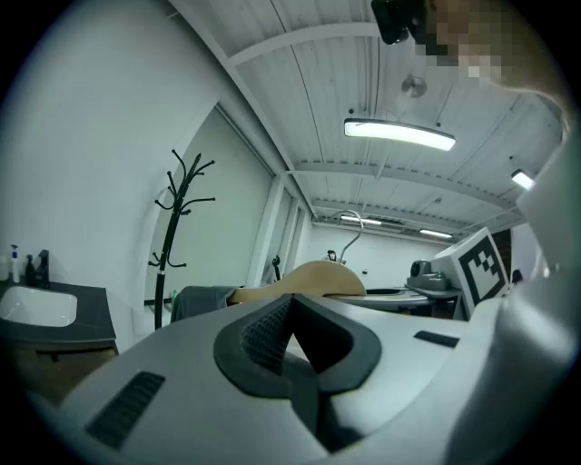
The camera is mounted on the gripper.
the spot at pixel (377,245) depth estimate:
3.94 m
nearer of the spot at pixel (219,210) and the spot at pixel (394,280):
the spot at pixel (219,210)
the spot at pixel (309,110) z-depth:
1.29 m
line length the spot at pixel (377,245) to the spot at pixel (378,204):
1.48 m
